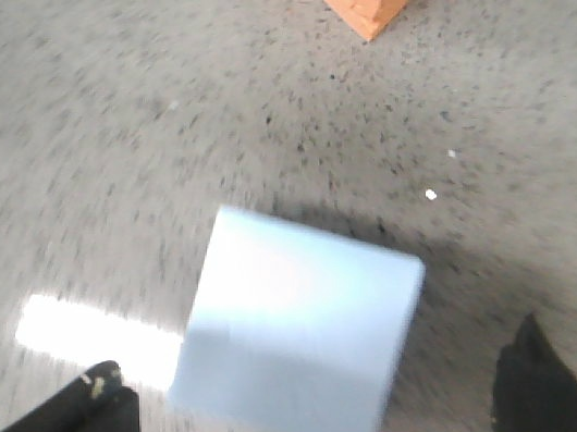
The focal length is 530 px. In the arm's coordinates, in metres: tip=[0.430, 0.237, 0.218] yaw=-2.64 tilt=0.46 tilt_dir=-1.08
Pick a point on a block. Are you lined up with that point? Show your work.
Block: pixel (298, 337)
Where the gripper would land: (314, 377)
Gap right in the image ≈ -0.004 m
Gap up in the image ≈ 0.010 m
Image right, in the arm's axes = (cos(yaw), sin(yaw)) = (cos(-2.64), sin(-2.64)) = (-0.877, -0.481)
Image up, in the arm's axes = (-sin(yaw), cos(yaw)) = (0.481, -0.877)
Move = gap right · image right + gap up · image up = -0.004 · (-0.877, -0.481) + 0.010 · (0.481, -0.877) = (0.008, -0.007) m
New position = tip + move = (0.430, 0.237) + (0.008, -0.007) = (0.438, 0.230) m
Length of the move = √(0.008² + (-0.007)²) = 0.011 m
Lined up (within 0.02 m)? 0.011 < 0.02, so yes
